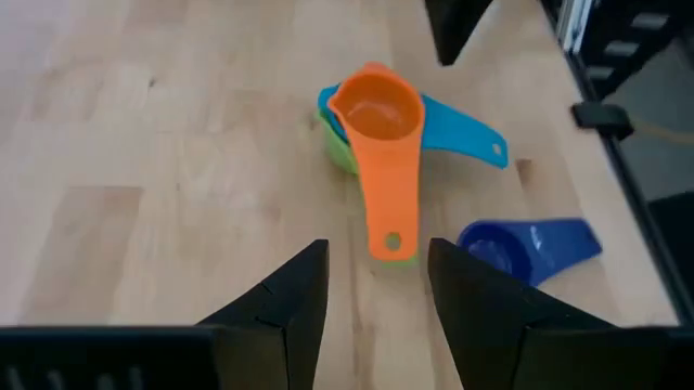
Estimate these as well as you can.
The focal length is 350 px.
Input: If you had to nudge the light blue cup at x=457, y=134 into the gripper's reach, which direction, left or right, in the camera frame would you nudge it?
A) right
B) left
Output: B) left
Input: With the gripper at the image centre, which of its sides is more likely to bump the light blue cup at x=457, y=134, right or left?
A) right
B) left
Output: A) right
